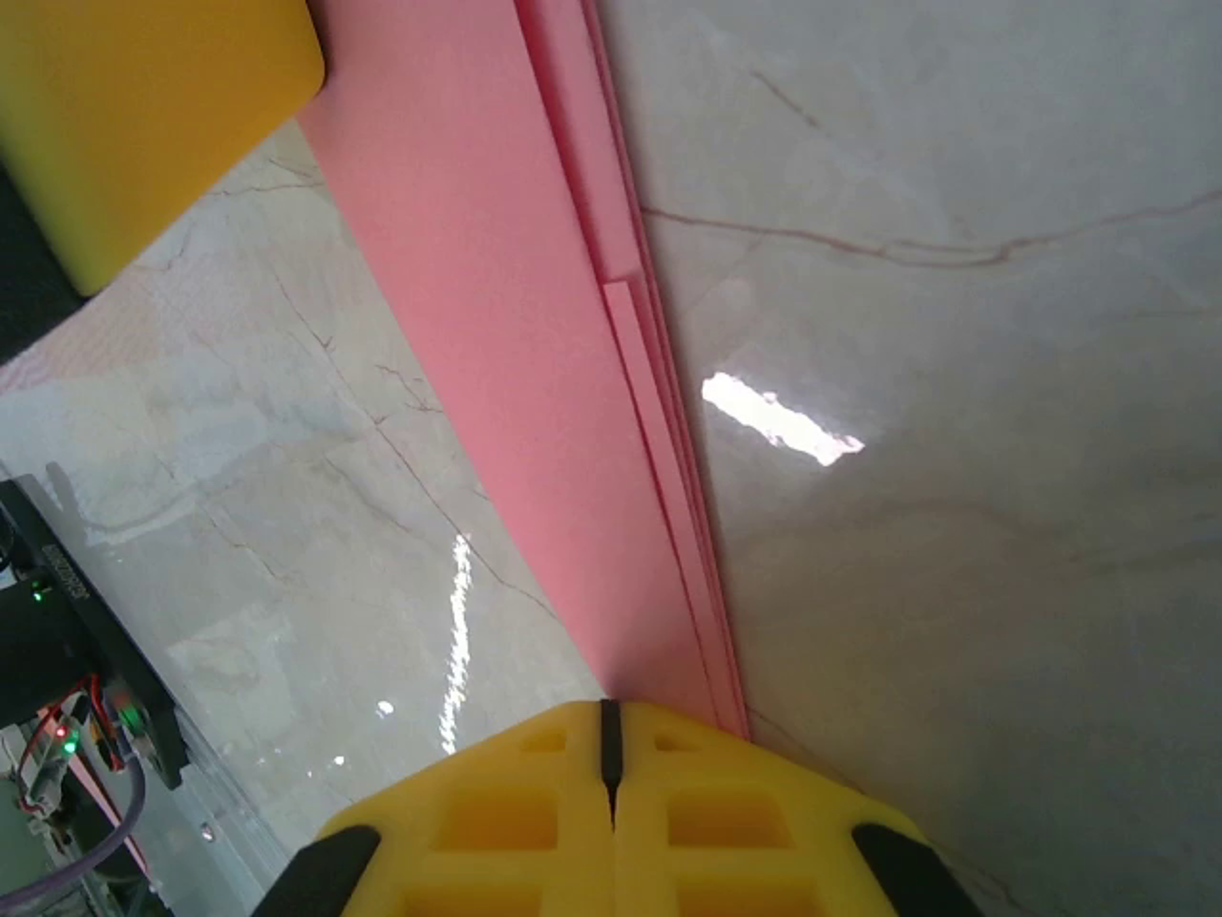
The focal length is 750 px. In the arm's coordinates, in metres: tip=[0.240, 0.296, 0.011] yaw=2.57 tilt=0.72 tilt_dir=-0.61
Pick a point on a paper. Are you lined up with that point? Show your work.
Paper: pixel (516, 344)
Where the gripper would land if it went straight down: (630, 730)
Error right in the picture ≈ -0.014 m
Error up in the picture ≈ 0.048 m
Picture right, in the arm's axes = (cos(yaw), sin(yaw)) = (cos(2.57), sin(2.57)) = (-0.841, 0.541)
Picture up, in the arm's axes = (-sin(yaw), cos(yaw)) = (-0.541, -0.841)
Move = error right × picture right + error up × picture up = -0.014 × (-0.841, 0.541) + 0.048 × (-0.541, -0.841) = (-0.014, -0.048) m
New position = tip + move = (0.240, 0.296) + (-0.014, -0.048) = (0.226, 0.248) m
Distance to move = √((-0.014)² + (-0.048)²) = 0.050 m
Lined up (within 0.02 m)? 0.050 ≥ 0.02, so no
